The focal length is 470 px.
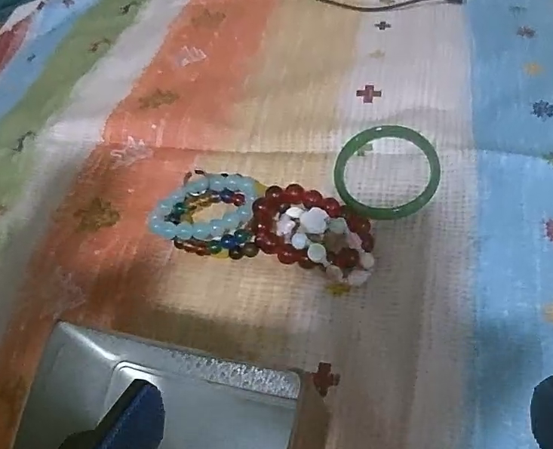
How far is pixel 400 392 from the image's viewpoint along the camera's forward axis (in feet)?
0.754

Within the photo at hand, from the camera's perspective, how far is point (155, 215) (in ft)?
1.057

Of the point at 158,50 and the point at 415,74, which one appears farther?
the point at 158,50

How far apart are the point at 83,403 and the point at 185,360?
3.33 inches

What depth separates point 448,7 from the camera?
423mm

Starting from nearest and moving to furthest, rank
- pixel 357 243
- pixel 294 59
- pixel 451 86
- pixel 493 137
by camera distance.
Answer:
pixel 357 243 < pixel 493 137 < pixel 451 86 < pixel 294 59

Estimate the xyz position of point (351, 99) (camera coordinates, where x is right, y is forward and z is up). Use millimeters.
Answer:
(58, 364, 102)

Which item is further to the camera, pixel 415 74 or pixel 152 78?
pixel 152 78

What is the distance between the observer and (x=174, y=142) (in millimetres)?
377

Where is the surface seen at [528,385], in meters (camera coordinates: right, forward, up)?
(0.136, 0.215, -0.088)

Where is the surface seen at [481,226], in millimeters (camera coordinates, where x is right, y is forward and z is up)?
(130, 275, 0)

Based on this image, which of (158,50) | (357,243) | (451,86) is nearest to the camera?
(357,243)

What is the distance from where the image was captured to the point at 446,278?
26.2 centimetres

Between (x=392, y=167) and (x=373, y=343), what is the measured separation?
129mm

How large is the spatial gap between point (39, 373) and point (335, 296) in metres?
0.176

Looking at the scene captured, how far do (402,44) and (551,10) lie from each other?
0.193 m

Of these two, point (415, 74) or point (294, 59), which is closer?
point (415, 74)

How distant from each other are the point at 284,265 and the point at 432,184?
0.113m

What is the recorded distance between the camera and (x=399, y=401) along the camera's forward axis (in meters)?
0.227

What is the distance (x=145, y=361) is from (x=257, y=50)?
1.011 feet

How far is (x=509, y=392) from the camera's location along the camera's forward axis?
8.48 inches

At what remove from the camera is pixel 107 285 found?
0.306m

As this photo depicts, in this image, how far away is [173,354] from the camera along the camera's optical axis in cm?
21.0
